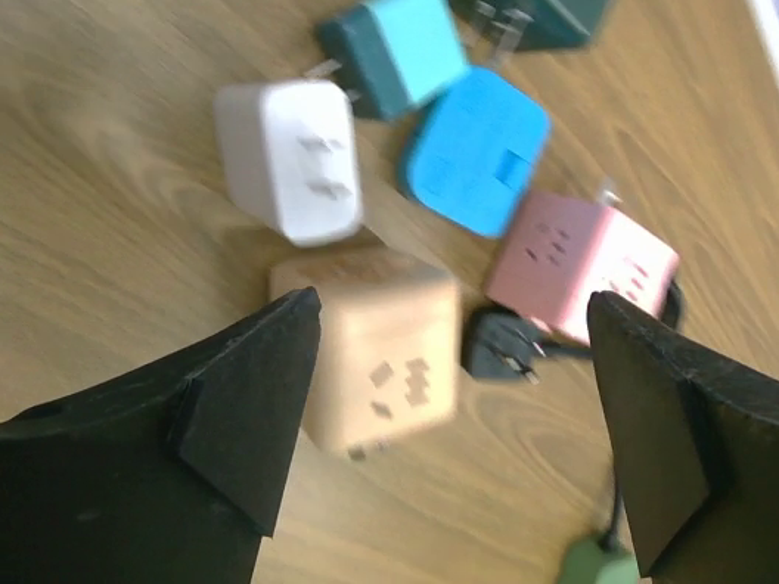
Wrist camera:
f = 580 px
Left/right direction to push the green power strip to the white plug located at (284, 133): left.
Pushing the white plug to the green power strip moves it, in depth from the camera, farther
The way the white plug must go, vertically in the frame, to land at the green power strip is down.
